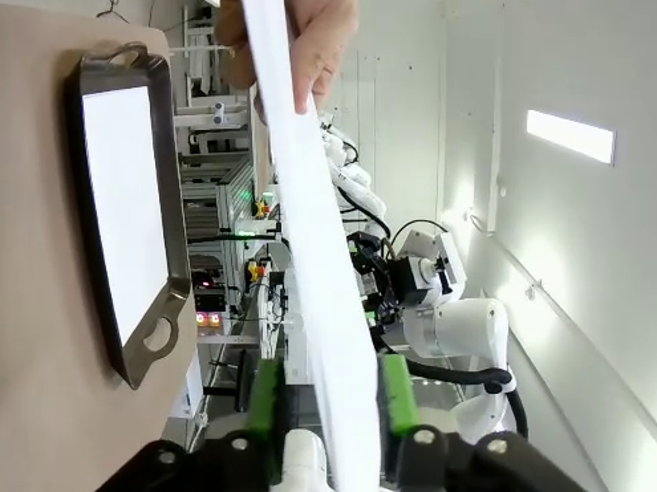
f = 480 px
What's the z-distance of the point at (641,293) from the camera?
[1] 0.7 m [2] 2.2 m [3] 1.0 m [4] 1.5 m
[2] 2.2 m
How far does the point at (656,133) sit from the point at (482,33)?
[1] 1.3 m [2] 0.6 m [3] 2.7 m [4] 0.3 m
[3] 2.7 m
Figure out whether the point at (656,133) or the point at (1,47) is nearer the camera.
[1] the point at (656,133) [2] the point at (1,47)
[2] the point at (1,47)
